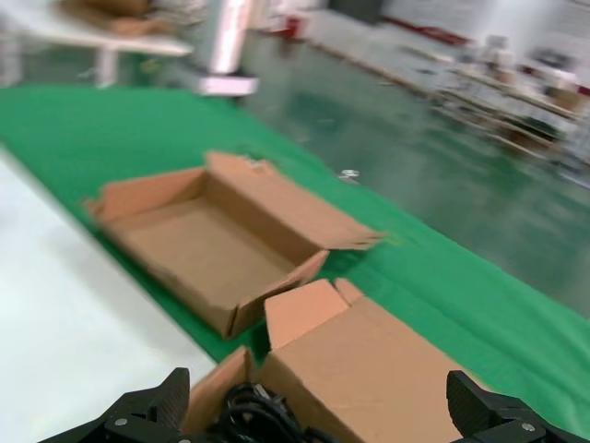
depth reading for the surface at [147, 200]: 19.9 in
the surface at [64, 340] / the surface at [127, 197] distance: 8.0 in
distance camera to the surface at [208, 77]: 115.5 in
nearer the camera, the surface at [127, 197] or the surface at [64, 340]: the surface at [64, 340]
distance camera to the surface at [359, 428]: 11.8 in
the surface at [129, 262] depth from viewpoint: 16.9 in
